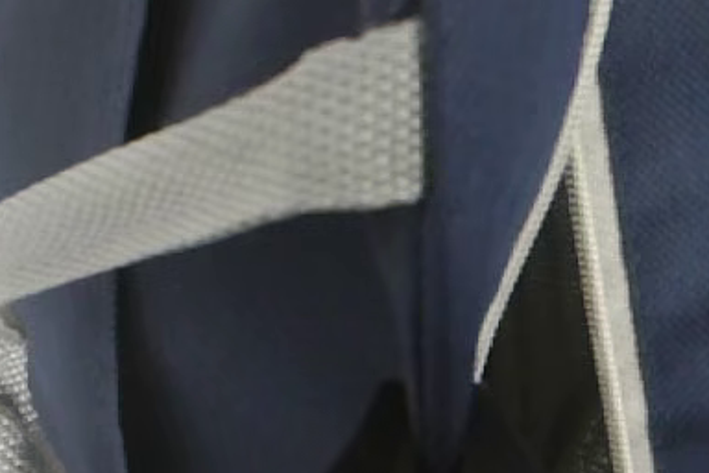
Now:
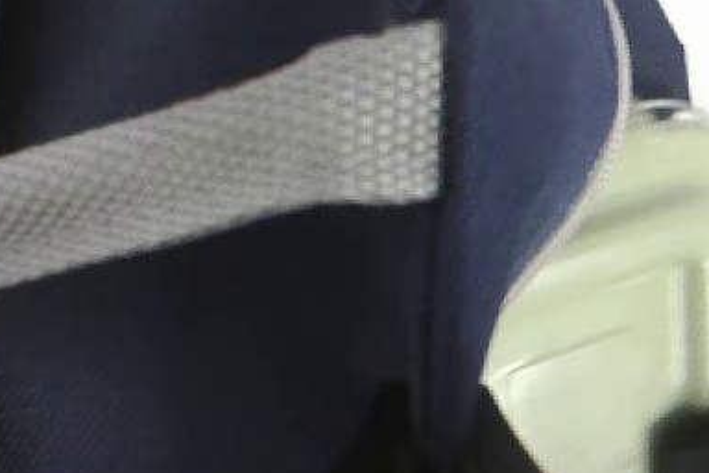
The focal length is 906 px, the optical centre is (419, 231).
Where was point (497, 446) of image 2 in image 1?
on the gripper
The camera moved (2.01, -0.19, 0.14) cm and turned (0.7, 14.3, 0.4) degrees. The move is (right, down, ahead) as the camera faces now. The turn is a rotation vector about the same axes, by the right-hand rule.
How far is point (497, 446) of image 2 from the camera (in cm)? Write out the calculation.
Match in image 1: it moves with the camera, so can't triangulate
Depth by eye ~ 9.9 cm
